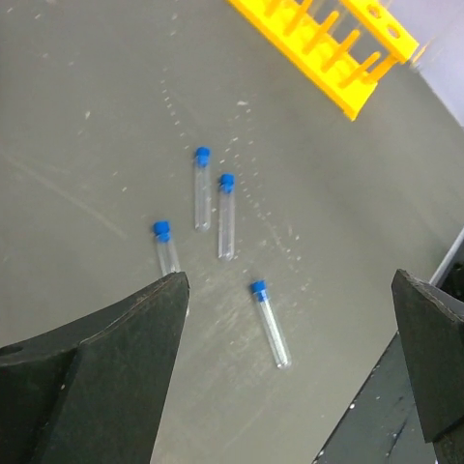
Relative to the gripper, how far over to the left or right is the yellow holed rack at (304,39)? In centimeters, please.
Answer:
1.8 cm to the right.
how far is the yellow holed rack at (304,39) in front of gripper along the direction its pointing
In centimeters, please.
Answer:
42.2 cm.
